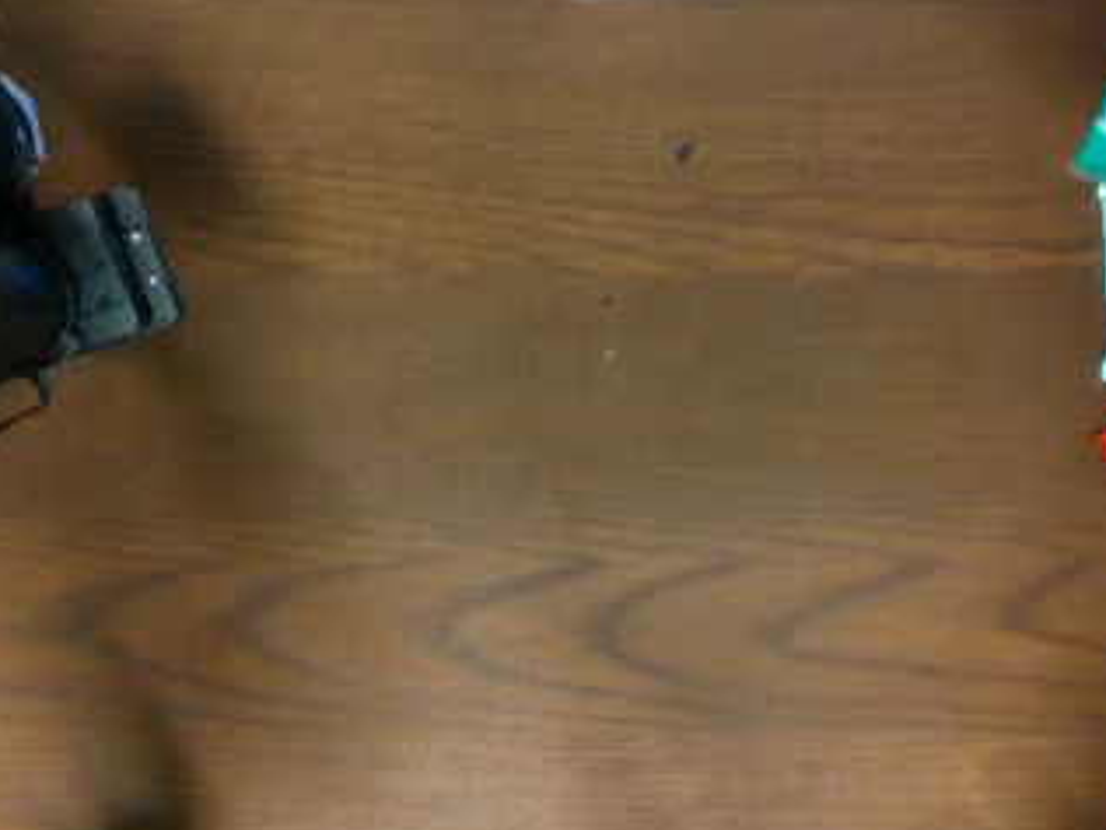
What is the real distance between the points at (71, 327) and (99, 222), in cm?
4.9
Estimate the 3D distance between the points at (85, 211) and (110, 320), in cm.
5.0
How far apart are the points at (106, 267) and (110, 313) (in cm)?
2.1
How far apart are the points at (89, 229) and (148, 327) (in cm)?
5.4
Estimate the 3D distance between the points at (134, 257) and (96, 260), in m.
0.023
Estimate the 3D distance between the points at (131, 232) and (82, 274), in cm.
3.5
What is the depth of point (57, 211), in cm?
71.4
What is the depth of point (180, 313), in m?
0.738
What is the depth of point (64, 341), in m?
0.722
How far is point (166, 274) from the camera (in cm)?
73.5
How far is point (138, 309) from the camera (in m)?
0.722
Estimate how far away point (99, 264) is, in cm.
71.6
